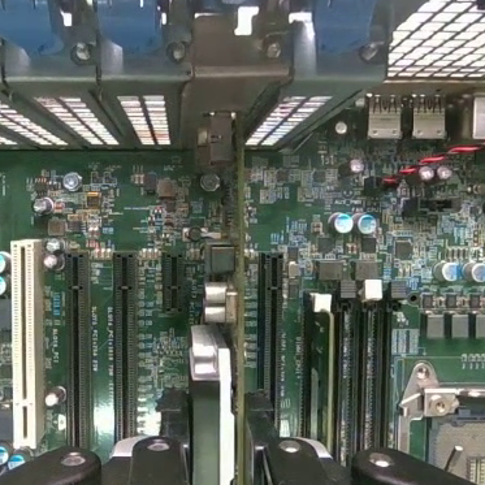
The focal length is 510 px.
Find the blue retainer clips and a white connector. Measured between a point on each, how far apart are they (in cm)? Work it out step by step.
Blue retainer clips: at (126, 5), depth ~ 9.6 cm
White connector: at (25, 342), depth ~ 21.0 cm
Offset in the image plane ~ 10.2 cm
Depth offset = 21.0 - 9.6 = 11.4 cm
Distance = sqrt(offset in the image plane**2 + depth offset**2) = sqrt(10.2**2 + 11.4**2) = 15.3 cm
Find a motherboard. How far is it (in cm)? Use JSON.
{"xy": [160, 213], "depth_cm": 22.0}
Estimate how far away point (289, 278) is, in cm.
22.0
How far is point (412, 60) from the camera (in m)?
0.161
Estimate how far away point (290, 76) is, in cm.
11.2
